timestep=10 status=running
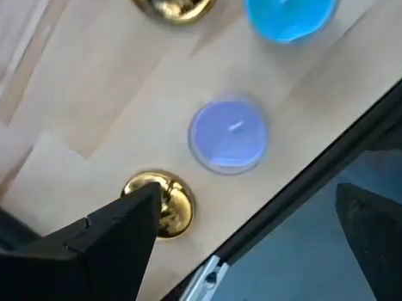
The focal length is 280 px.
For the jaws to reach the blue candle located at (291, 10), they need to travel 28mm right, 75mm up and 75mm forward.
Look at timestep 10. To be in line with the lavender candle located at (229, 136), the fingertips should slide 6mm left.
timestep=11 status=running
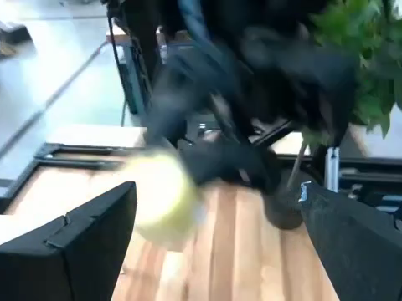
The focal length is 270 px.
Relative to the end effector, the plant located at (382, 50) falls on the right.
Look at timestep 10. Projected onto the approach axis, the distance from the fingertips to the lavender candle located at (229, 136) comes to 80mm.
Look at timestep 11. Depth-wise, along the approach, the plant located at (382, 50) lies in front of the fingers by 197mm.
